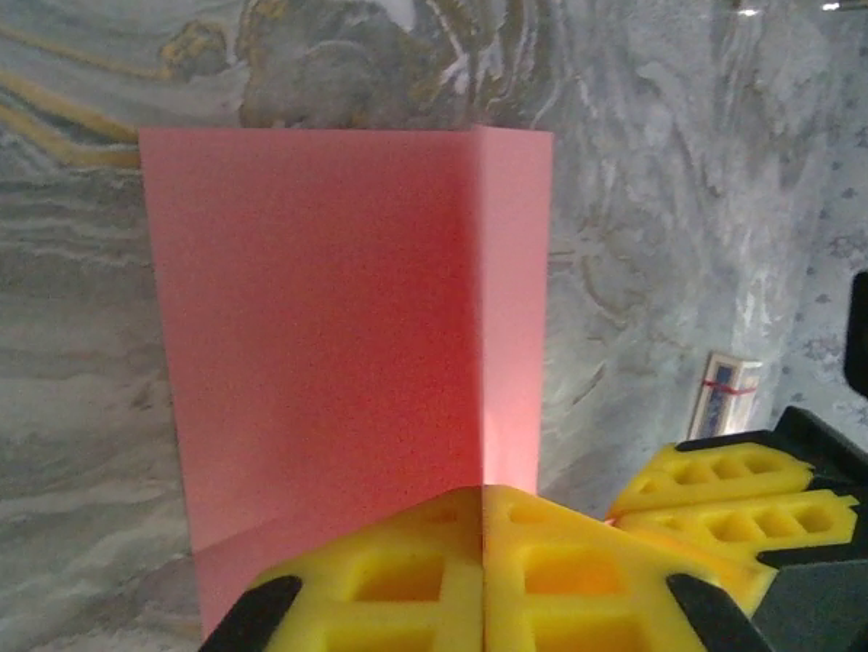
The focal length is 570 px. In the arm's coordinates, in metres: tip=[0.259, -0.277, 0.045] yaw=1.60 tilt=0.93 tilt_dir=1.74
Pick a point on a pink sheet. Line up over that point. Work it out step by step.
Pink sheet: pixel (319, 332)
Where the gripper would land: (373, 463)
Error right in the image ≈ -0.007 m
Error up in the image ≈ 0.028 m
Image right, in the arm's axes = (cos(yaw), sin(yaw)) = (cos(1.60), sin(1.60)) = (-0.029, 1.000)
Image up, in the arm's axes = (-sin(yaw), cos(yaw)) = (-1.000, -0.029)
Move = error right × image right + error up × image up = -0.007 × (-0.029, 1.000) + 0.028 × (-1.000, -0.029) = (-0.028, -0.008) m
Goal = tip + move = (0.259, -0.277) + (-0.028, -0.008) = (0.231, -0.285) m
Length of the move = √((-0.028)² + (-0.008)²) = 0.029 m
Lined up already (within 0.02 m)? 0.029 ≥ 0.02, so no
